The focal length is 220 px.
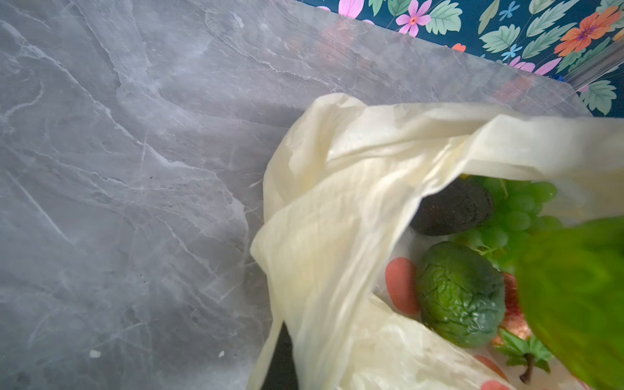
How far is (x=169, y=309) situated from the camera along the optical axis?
142 millimetres

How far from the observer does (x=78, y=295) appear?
13.3 cm

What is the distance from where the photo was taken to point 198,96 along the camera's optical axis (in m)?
0.210

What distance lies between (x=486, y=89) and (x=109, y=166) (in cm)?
54.1

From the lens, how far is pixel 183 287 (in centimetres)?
14.9

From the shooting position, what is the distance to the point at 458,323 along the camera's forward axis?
0.145m

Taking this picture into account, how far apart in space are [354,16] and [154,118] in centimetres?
37.1

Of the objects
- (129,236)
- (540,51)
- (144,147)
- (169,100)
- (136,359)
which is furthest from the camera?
(540,51)

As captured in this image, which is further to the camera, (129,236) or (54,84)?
(54,84)

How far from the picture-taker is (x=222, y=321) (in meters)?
0.148

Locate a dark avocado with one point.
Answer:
(452, 208)

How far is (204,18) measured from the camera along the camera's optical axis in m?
0.255

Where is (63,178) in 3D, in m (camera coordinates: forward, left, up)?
(0.154, 0.167, 0.012)

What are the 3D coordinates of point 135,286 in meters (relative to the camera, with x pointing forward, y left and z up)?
(0.142, 0.107, -0.054)

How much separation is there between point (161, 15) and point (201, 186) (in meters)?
0.202

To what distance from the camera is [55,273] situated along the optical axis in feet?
0.439

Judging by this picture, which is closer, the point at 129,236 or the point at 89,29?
the point at 129,236

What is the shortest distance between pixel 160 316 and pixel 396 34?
47.6 cm
